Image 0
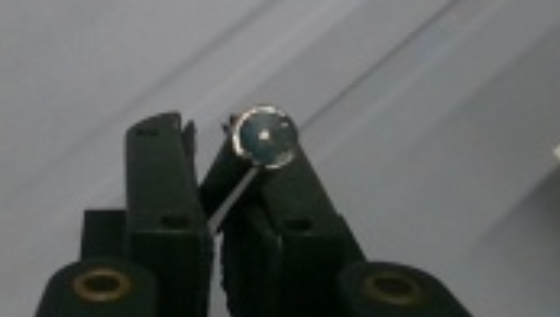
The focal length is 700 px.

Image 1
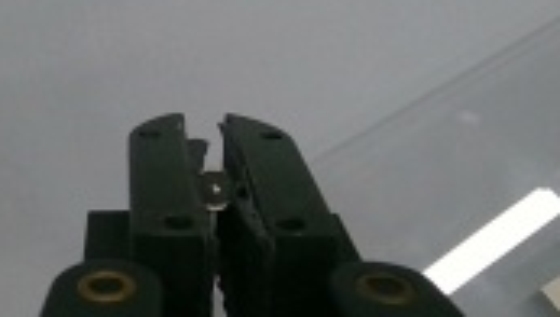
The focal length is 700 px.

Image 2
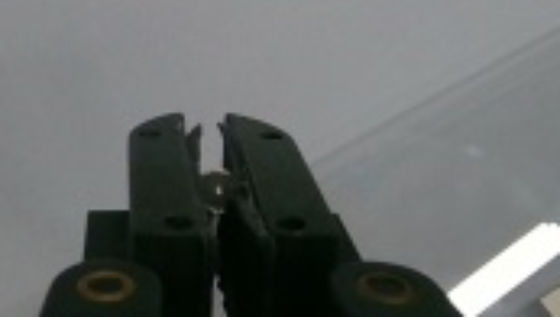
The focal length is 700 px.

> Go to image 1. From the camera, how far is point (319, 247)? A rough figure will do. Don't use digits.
Eight centimetres.
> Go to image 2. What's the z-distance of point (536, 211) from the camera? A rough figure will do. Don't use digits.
Eighteen centimetres.
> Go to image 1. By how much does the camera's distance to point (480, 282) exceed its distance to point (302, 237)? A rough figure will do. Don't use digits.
Nine centimetres.
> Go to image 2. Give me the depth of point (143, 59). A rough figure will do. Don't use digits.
Sixteen centimetres.
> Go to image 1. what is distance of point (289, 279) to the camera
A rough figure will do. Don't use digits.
Eight centimetres.
